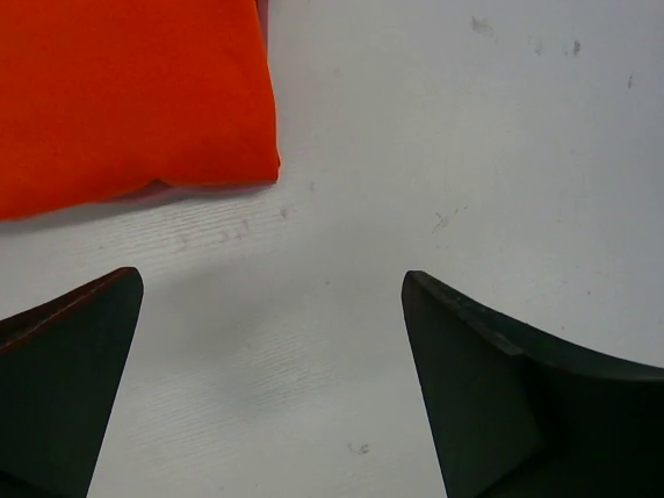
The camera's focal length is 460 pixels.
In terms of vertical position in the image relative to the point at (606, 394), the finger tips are further up.
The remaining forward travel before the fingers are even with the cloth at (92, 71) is 13.6 cm.
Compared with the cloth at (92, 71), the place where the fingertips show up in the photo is lower.
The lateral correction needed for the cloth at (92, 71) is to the left.
